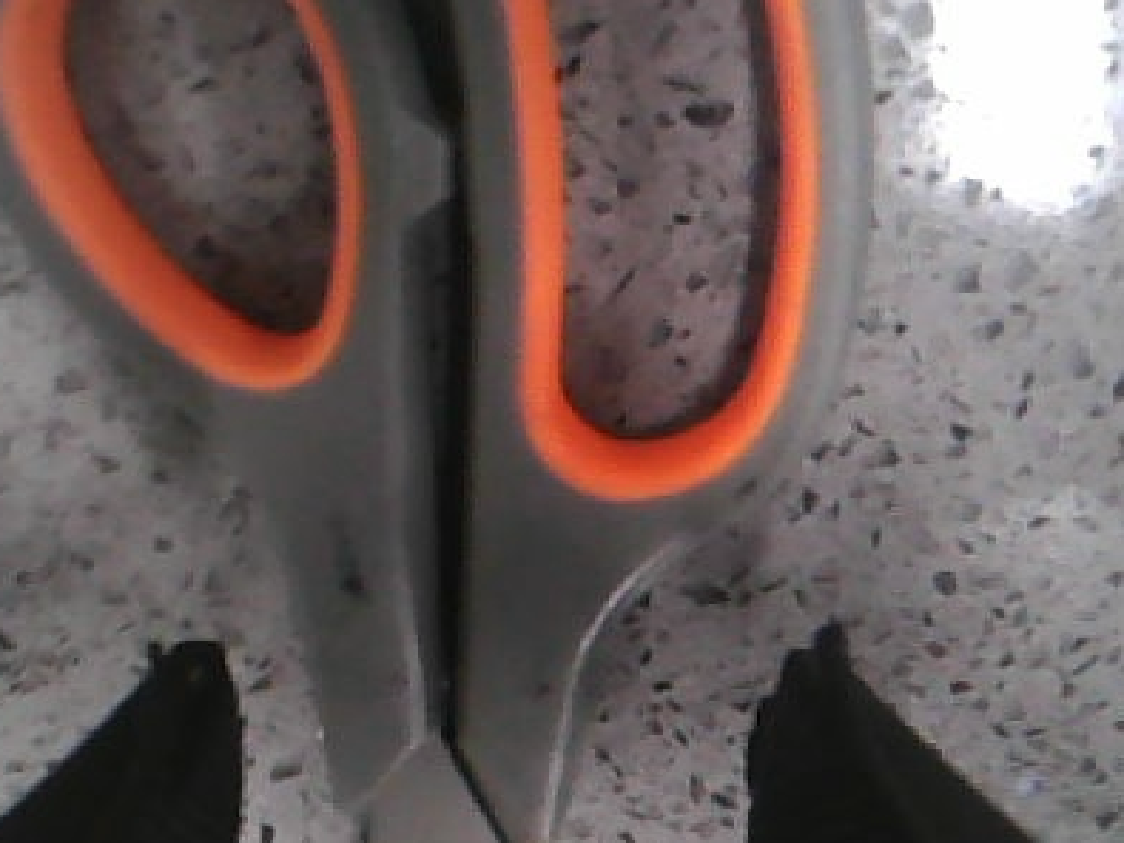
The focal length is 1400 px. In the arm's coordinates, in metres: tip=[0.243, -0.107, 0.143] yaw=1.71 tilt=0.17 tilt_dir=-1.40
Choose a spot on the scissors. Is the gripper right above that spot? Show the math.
Scissors: pixel (462, 556)
Going straight down, the gripper lands at: (525, 653)
Offset right in the picture ≈ -0.006 m
Offset up in the picture ≈ 0.008 m
Picture right, in the arm's axes = (cos(yaw), sin(yaw)) = (cos(1.71), sin(1.71)) = (-0.139, 0.990)
Picture up, in the arm's axes = (-sin(yaw), cos(yaw)) = (-0.990, -0.139)
Move = offset right × picture right + offset up × picture up = -0.006 × (-0.139, 0.990) + 0.008 × (-0.990, -0.139) = (-0.007, -0.007) m
Goal = tip + move = (0.243, -0.107) + (-0.007, -0.007) = (0.236, -0.114) m
Distance to move = √((-0.007)² + (-0.007)²) = 0.010 m
Lined up (within 0.02 m)? 0.010 < 0.02, so yes
